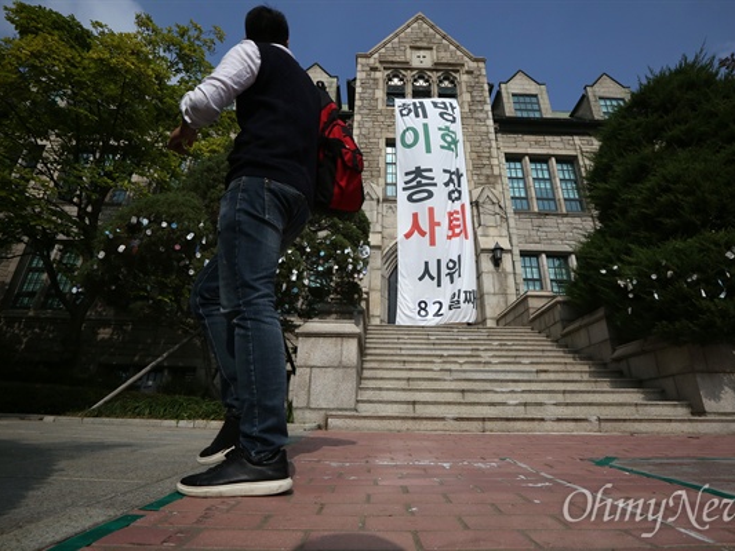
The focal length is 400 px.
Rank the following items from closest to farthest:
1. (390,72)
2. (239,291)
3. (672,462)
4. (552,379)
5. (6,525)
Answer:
1. (6,525)
2. (239,291)
3. (672,462)
4. (552,379)
5. (390,72)

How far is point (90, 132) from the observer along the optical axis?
11.7m

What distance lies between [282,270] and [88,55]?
8.11 meters

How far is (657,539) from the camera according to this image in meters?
1.09

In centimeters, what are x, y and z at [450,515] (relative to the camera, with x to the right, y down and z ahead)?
(28, 81, 134)

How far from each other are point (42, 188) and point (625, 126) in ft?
47.3

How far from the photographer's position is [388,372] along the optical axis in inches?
271

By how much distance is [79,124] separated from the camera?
11.6 meters

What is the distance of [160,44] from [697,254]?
48.8 ft

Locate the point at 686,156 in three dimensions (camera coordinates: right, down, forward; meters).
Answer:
(5.15, -1.92, 6.26)

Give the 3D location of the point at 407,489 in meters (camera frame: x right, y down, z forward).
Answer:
(0.18, 0.93, 1.73)

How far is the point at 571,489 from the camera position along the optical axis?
1693mm

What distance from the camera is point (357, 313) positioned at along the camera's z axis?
827cm

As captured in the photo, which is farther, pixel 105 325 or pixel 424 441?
pixel 105 325

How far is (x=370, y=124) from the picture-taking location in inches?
649

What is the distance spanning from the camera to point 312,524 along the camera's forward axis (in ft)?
4.13

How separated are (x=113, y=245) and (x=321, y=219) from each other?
14.2ft

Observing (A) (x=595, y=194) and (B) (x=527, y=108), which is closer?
(A) (x=595, y=194)

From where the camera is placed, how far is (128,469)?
6.60 ft

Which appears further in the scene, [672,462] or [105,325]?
[105,325]

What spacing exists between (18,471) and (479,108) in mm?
18361

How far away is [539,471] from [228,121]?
1322cm

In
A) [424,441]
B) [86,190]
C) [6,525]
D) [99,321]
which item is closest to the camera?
[6,525]
